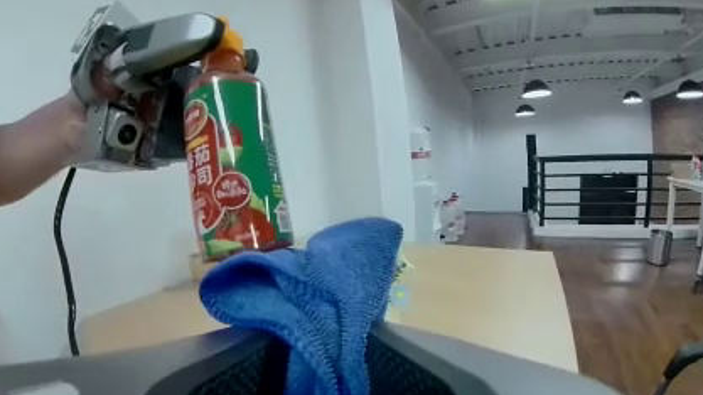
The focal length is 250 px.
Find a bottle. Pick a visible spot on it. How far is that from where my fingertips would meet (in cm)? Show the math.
Where the fingertips would meet: pixel (311, 315), depth ≈ 10.7 cm
Bottle: pixel (231, 157), depth ≈ 11.7 cm
Ahead = object depth - fingertip depth = 11.7 - 10.7 = 1.0 cm
Right of the fingertips ≈ -3.9 cm
Down from the fingertips ≈ -7.1 cm
Distance = sqrt(ahead^2 + right^2 + down^2) = sqrt(1.0^2 + (-3.9)^2 + (-7.1)^2) = 8.2 cm
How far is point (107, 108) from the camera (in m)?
0.156
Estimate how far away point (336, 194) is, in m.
1.448
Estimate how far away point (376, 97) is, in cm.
132.5
